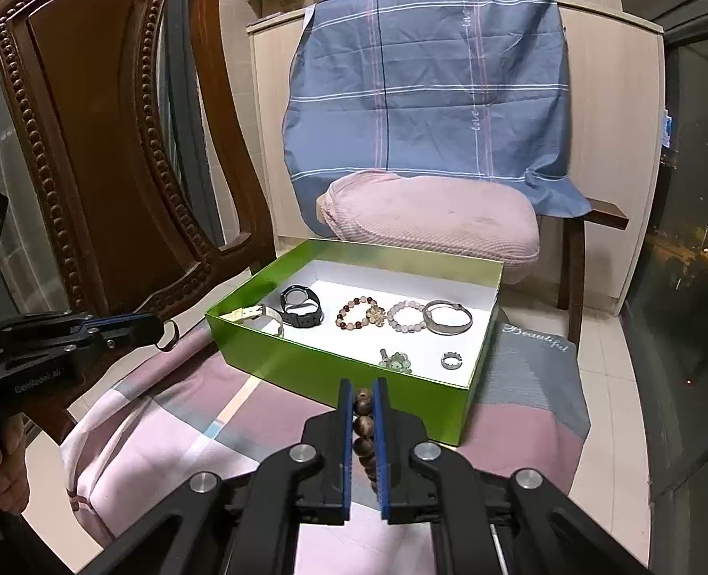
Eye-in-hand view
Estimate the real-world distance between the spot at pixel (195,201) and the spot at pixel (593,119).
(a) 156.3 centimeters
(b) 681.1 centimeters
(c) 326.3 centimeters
(a) 156.3 centimeters
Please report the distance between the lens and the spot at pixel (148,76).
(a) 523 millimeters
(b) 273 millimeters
(b) 273 millimeters
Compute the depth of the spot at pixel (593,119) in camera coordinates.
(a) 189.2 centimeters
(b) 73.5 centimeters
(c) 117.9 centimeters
(b) 73.5 centimeters
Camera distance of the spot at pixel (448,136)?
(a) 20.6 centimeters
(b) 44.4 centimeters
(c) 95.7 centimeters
(c) 95.7 centimeters
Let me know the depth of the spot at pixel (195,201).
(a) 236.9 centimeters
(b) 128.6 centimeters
(b) 128.6 centimeters
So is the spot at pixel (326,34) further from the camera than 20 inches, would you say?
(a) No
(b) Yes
(b) Yes
